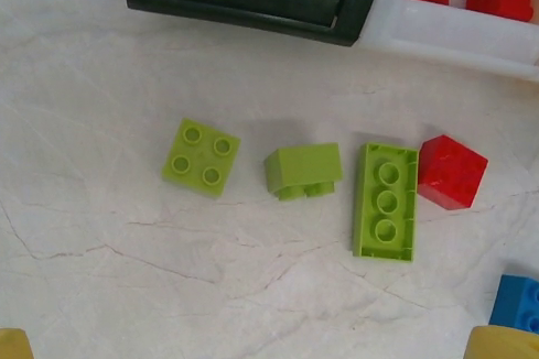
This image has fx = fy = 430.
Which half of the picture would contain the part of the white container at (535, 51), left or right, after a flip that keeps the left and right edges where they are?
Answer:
Right
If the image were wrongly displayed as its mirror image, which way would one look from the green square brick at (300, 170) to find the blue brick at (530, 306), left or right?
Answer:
Left
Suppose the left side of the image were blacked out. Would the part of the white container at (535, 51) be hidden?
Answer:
No
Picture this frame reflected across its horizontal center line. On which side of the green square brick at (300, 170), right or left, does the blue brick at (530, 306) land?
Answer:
Right
